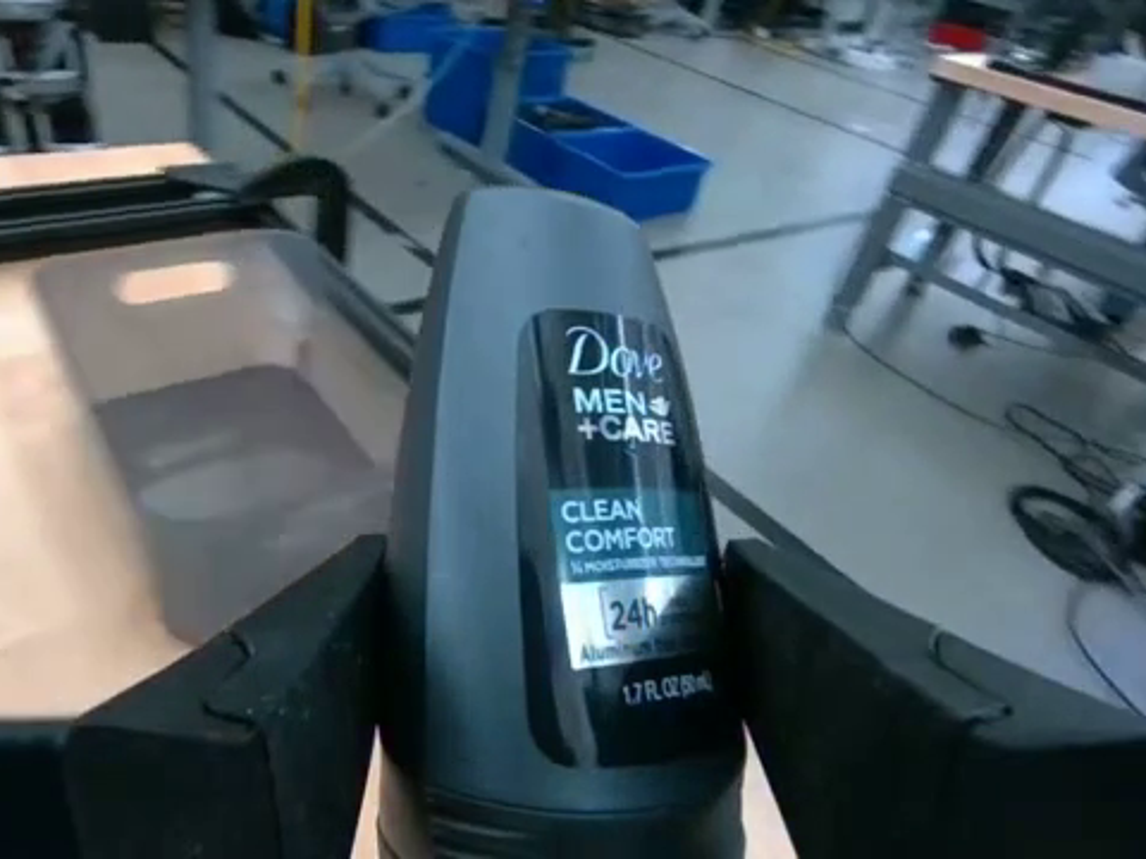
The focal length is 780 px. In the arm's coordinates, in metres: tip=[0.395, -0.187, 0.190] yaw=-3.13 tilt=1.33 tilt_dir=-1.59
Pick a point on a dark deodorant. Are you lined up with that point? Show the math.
Dark deodorant: pixel (555, 478)
Going straight down, the gripper lands at: (549, 565)
Offset right in the picture ≈ -0.005 m
Offset up in the picture ≈ -0.013 m (measured parallel to the ground, though from here the point appears above the landing spot)
Picture right, in the arm's axes = (cos(yaw), sin(yaw)) = (cos(-3.13), sin(-3.13)) = (-1.000, -0.012)
Picture up, in the arm's axes = (-sin(yaw), cos(yaw)) = (0.012, -1.000)
Move = offset right * picture right + offset up * picture up = -0.005 * (-1.000, -0.012) + (-0.013) * (0.012, -1.000) = (0.005, 0.013) m
Goal = tip + move = (0.395, -0.187) + (0.005, 0.013) = (0.400, -0.174) m
Distance to move = sqrt(0.005^2 + 0.013^2) = 0.014 m
Lined up (within 0.02 m)? 0.014 < 0.02, so yes
